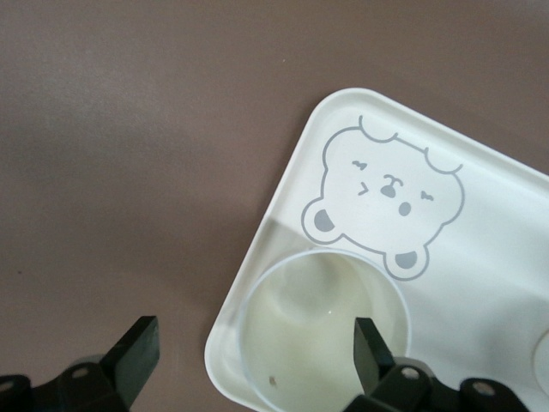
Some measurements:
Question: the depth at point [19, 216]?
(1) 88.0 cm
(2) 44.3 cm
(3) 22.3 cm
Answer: 3

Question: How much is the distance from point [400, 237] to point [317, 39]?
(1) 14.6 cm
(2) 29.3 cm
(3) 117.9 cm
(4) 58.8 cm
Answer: 1

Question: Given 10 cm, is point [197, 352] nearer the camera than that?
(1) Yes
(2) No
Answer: 2

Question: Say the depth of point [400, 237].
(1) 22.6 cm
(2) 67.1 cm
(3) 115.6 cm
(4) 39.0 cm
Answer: 1

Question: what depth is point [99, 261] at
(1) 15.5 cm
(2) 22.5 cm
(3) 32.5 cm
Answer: 2

